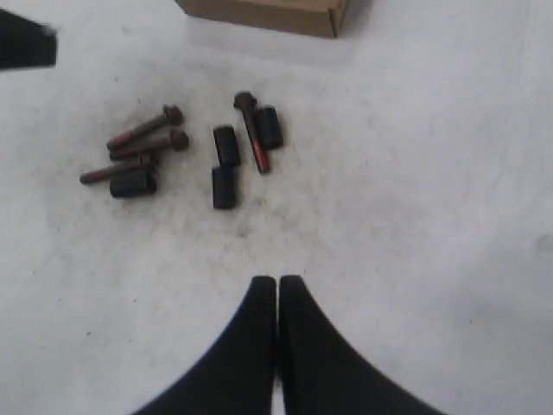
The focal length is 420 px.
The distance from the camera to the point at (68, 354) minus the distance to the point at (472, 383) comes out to 8 centimetres.
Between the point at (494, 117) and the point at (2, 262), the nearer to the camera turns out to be the point at (494, 117).
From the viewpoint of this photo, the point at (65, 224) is 38 centimetres away.
